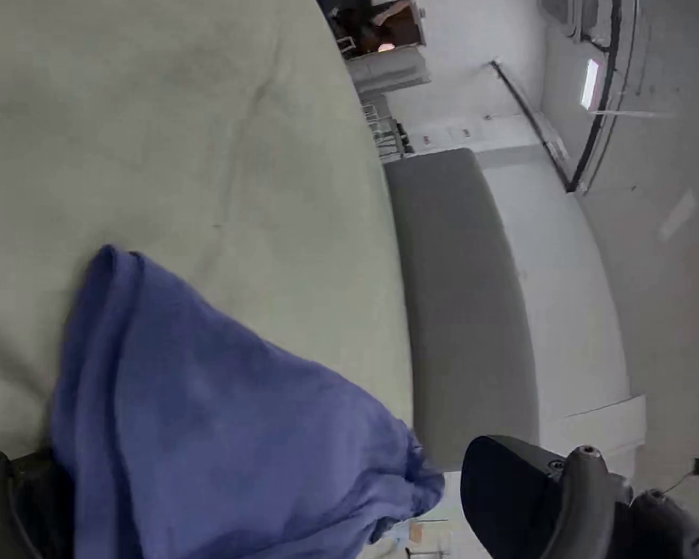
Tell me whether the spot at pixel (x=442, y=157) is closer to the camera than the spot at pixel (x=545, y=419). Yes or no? Yes
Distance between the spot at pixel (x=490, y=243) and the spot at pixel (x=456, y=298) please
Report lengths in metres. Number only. 0.30
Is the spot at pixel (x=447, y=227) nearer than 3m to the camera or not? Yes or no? Yes
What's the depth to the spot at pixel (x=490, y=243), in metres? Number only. 1.24
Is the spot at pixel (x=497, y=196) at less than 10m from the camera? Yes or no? Yes
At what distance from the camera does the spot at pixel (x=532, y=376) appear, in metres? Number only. 1.00
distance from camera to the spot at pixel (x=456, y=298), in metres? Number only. 1.19
